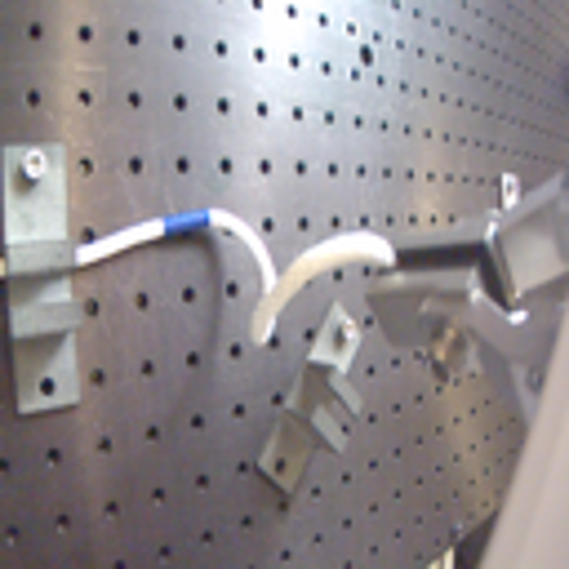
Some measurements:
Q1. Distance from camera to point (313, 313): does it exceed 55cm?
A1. no

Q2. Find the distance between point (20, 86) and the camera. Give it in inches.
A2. 7.2in

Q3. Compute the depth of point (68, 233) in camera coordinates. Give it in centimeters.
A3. 19.8cm

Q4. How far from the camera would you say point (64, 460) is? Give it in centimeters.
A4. 19.7cm

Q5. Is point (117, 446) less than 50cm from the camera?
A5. yes

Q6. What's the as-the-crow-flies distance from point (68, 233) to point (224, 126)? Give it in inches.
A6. 3.7in

